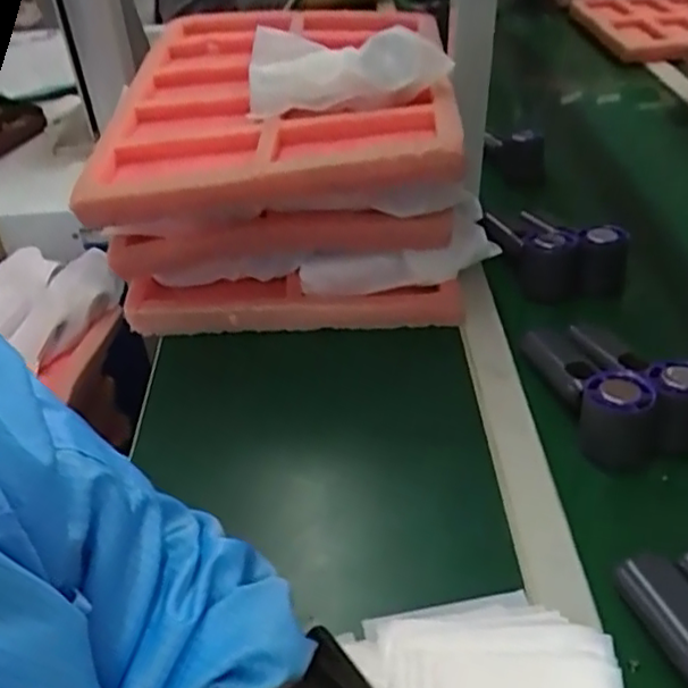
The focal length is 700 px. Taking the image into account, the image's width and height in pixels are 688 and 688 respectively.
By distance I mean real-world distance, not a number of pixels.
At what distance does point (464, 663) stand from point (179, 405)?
0.358 metres

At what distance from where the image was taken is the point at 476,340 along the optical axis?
656 millimetres

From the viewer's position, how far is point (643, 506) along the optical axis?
548mm

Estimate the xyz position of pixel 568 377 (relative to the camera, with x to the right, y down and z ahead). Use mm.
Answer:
(192, 29, 594)

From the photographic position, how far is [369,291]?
680 millimetres

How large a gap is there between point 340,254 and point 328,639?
1.179ft

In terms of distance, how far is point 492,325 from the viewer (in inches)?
25.43

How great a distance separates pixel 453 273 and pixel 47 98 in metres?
0.692

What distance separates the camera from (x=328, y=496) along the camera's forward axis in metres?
0.626

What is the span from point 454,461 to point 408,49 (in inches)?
13.45

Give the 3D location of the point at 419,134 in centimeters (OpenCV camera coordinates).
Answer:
(6.3, -17.5, 58.2)

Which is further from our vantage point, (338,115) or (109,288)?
(109,288)

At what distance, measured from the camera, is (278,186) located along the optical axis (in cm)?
55.8

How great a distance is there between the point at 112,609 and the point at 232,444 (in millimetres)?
328

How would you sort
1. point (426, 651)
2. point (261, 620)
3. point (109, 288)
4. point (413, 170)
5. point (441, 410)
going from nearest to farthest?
point (261, 620), point (426, 651), point (413, 170), point (441, 410), point (109, 288)

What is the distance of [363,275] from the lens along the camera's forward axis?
667mm

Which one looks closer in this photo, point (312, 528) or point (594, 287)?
point (312, 528)

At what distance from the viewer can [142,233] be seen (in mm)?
628

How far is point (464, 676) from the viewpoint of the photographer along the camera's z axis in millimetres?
414

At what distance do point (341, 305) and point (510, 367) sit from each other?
0.563ft

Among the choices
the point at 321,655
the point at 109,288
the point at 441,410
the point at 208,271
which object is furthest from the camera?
the point at 109,288

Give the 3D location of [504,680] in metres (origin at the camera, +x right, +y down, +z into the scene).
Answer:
(0.095, 0.199, 0.410)

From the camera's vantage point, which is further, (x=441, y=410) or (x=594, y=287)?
(x=594, y=287)
